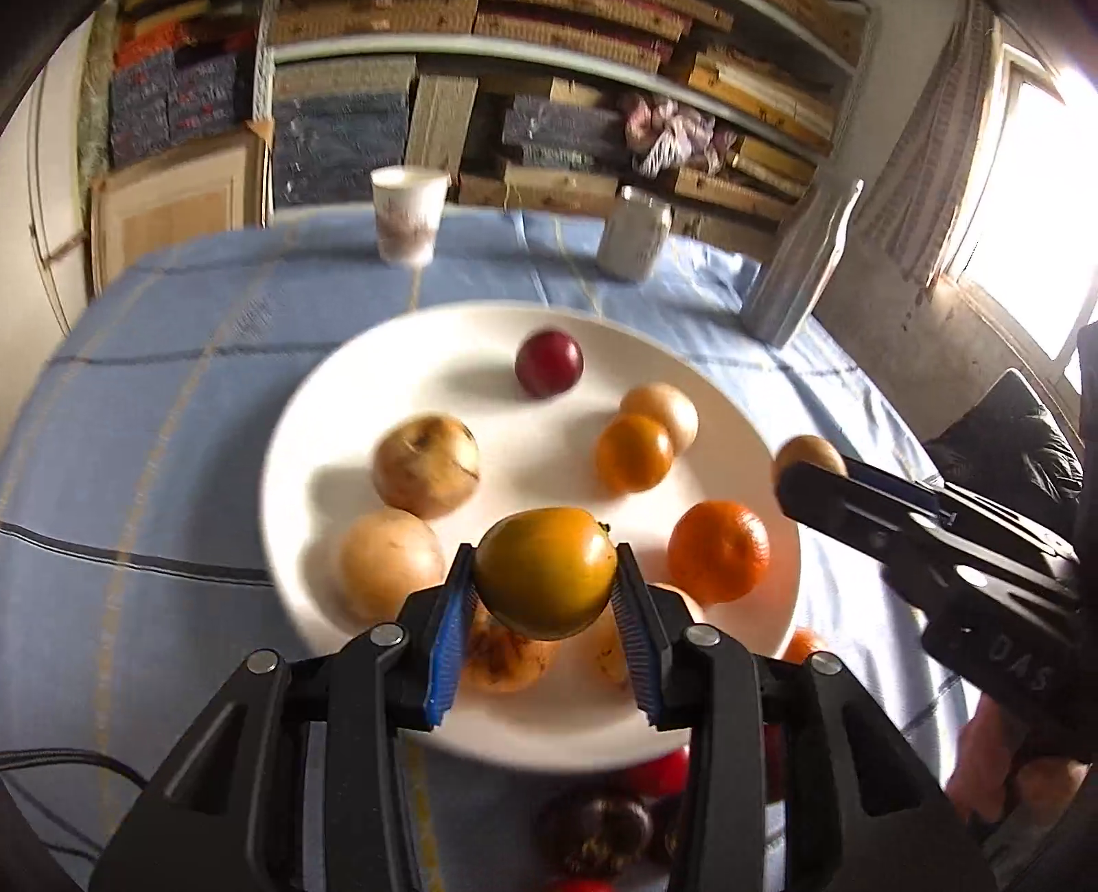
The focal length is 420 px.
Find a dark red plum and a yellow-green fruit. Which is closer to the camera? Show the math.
Dark red plum: pixel (549, 363), depth ≈ 23.0 cm
Yellow-green fruit: pixel (545, 569), depth ≈ 9.5 cm
Compare the depths: 9.5 < 23.0
Answer: yellow-green fruit
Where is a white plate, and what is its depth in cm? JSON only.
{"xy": [480, 727], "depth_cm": 11.1}
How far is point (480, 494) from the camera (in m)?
0.197
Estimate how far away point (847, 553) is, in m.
0.227
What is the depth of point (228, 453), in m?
0.184
